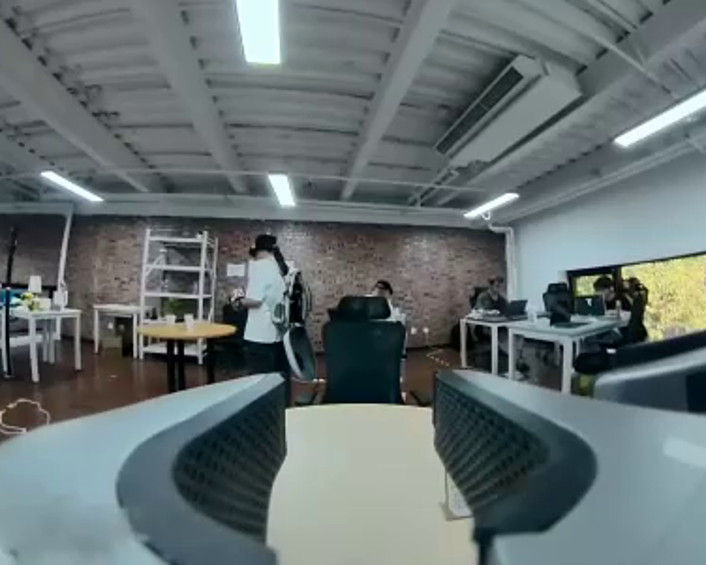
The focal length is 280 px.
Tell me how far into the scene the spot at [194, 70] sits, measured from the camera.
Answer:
Somewhere near 1.647 m.
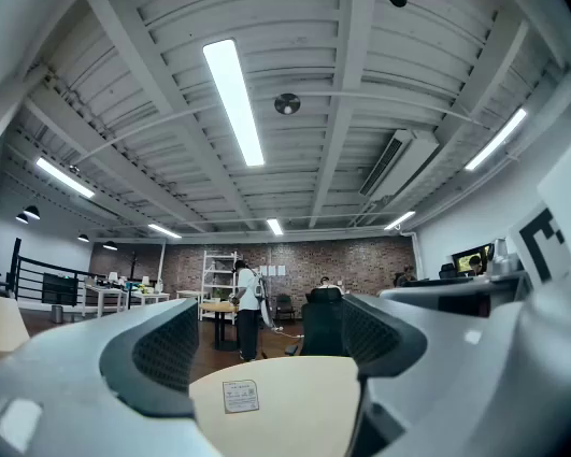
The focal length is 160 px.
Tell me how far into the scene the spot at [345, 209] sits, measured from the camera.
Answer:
Somewhere near 3.997 m.
